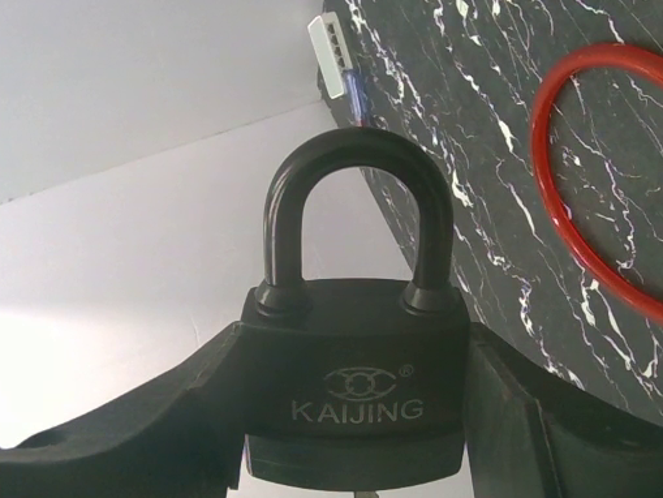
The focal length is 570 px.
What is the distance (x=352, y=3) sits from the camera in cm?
67.4

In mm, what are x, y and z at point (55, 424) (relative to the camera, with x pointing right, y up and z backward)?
(-373, -238, -781)

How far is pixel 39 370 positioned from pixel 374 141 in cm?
82.2

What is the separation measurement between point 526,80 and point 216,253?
57.7cm

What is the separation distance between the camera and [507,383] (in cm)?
9.6

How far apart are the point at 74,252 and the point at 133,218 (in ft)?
0.319

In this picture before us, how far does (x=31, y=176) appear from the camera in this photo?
0.859 metres

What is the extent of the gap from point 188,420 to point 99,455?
0.027 meters

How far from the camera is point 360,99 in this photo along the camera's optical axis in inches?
29.21

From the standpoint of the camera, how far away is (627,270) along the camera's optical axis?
15.07 inches

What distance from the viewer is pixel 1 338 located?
2.682ft

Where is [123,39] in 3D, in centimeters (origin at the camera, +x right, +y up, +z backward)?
(-25.0, 25.2, -70.0)

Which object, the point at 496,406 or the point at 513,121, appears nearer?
the point at 496,406

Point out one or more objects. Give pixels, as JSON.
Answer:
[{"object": "red cable lock", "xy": [662, 204]}]

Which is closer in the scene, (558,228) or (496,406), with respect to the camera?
(496,406)

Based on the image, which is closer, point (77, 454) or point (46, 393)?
point (77, 454)

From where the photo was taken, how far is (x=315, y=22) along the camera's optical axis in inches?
29.92

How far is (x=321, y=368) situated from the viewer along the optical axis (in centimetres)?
13.1
